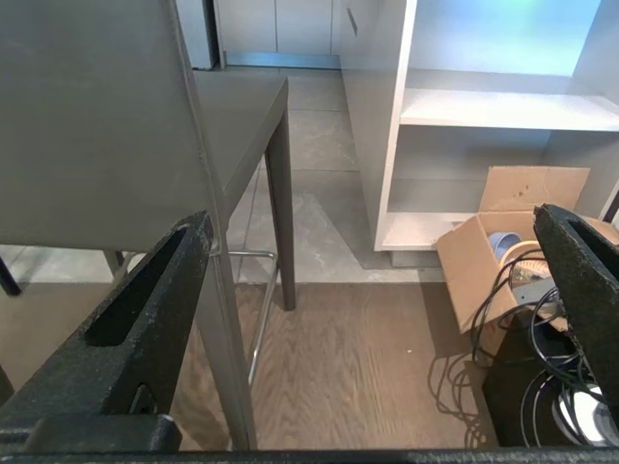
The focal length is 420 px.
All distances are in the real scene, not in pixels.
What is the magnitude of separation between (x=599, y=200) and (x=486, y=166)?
0.361 m

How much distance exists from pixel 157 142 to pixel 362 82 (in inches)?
44.96

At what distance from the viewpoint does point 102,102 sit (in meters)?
0.312

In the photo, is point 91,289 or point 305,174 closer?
point 91,289

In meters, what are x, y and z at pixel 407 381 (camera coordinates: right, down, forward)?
(0.209, 0.319, 0.870)

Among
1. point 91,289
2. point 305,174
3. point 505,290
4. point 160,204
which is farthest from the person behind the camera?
point 305,174

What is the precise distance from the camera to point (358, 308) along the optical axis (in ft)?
3.382

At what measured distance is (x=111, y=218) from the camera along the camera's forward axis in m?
0.376

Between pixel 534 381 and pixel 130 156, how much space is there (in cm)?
61.1

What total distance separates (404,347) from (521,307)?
0.299 m

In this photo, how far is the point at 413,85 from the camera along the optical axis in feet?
3.258

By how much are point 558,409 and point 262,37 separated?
2.402 m

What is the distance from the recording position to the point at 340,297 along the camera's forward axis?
41.71 inches

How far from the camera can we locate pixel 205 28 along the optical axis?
7.589 ft

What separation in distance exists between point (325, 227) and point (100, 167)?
97.2 cm

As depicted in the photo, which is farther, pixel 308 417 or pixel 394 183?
pixel 394 183

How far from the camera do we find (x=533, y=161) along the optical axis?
1.252 metres

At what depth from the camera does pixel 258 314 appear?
102.0 centimetres

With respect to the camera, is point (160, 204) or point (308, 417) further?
point (308, 417)

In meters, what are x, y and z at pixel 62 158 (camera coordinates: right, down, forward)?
(-0.192, -0.058, 0.343)

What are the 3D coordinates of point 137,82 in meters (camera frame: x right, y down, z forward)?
(-0.119, -0.105, 0.301)

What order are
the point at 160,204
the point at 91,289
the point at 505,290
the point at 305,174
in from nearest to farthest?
the point at 160,204, the point at 505,290, the point at 91,289, the point at 305,174

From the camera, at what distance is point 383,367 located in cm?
89.8
